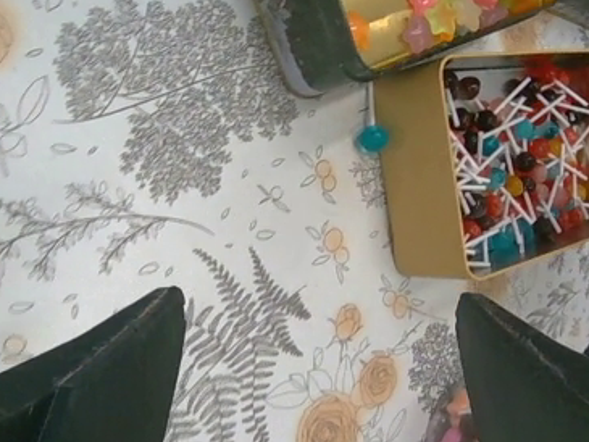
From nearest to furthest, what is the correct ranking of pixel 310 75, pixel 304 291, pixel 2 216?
pixel 2 216, pixel 310 75, pixel 304 291

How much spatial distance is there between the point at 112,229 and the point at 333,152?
12.2 centimetres

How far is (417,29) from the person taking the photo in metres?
0.350

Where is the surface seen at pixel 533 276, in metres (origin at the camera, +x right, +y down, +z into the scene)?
(0.164, 0.038, 0.425)

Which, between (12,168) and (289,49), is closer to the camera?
(12,168)

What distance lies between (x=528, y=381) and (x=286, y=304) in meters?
0.216

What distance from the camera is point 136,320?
0.398 feet

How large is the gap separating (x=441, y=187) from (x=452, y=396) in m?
0.140

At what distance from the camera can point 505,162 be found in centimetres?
40.0

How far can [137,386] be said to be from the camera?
0.386 feet

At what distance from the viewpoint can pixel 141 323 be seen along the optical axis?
4.75 inches

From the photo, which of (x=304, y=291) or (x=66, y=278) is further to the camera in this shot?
(x=304, y=291)

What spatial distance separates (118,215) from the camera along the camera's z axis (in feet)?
0.860

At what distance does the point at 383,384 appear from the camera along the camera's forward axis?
343mm

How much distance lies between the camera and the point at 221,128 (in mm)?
290

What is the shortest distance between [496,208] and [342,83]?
0.485 feet

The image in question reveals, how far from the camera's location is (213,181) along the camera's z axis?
287mm

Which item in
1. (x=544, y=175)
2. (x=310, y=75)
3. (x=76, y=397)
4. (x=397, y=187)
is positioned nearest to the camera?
(x=76, y=397)

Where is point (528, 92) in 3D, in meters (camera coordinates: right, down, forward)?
(0.154, -0.084, 0.409)

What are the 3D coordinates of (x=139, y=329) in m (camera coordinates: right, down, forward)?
(-0.029, 0.020, 0.119)

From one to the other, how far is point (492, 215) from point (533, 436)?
0.299 meters

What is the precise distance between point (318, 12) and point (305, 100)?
56 millimetres

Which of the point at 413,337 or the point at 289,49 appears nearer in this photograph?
the point at 289,49
